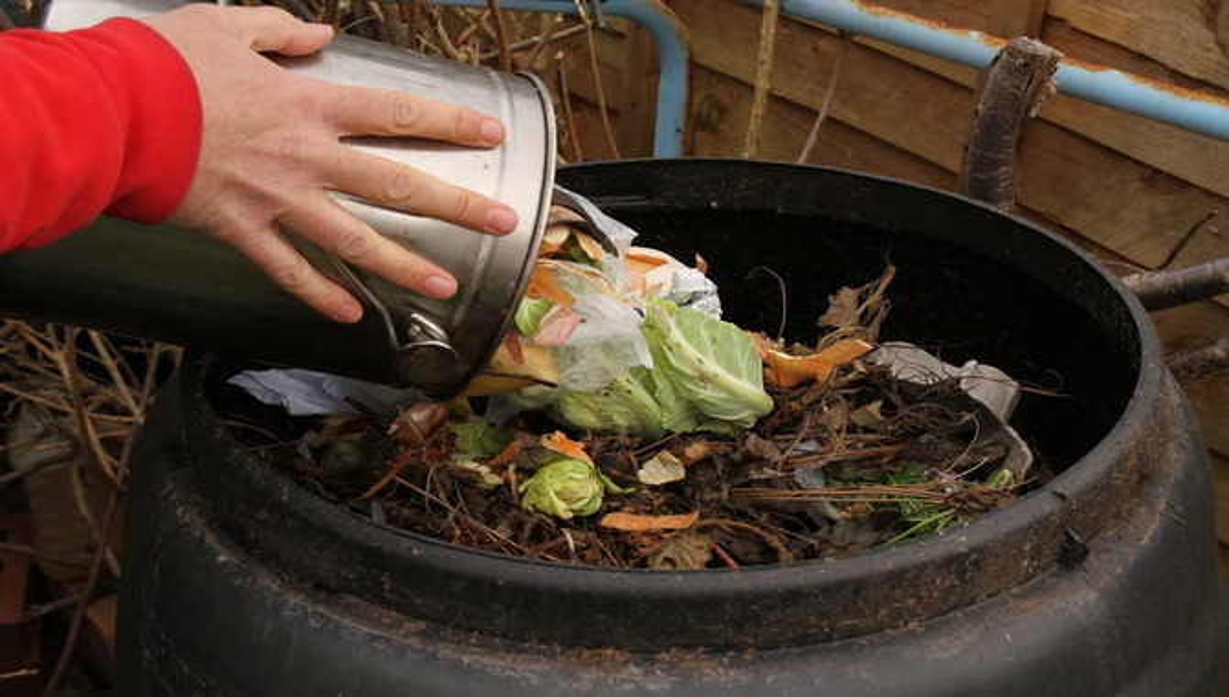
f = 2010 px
<question>What distance separates the green leafy vegetable located at x=707, y=364 from the brussels sprout located at x=565, y=488?</question>
<answer>5.0 inches</answer>
<question>How far does the camera sit from the brussels sprout located at x=565, y=488?</question>
<answer>43.4 inches</answer>
<question>Length of the brussels sprout located at x=565, y=488?</question>
<answer>2.0 inches</answer>
<question>So how far away from us is the green leafy vegetable located at x=707, y=364 in this picture?</question>
<answer>46.1 inches</answer>
